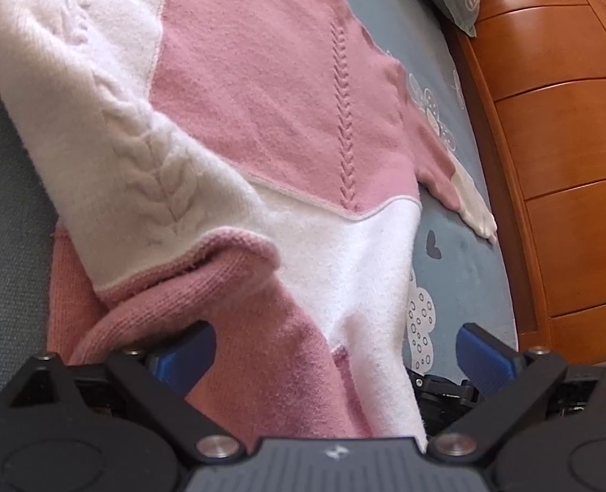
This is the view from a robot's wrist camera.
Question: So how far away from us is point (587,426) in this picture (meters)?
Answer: It's about 0.054 meters away.

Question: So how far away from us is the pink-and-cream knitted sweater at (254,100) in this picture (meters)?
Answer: It's about 0.229 meters away.

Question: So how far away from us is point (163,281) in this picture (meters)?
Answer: It's about 0.114 meters away.

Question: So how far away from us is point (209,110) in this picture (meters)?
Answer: It's about 0.193 meters away.

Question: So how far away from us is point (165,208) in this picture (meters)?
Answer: It's about 0.113 meters away.

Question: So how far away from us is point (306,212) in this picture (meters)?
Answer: It's about 0.248 meters away.

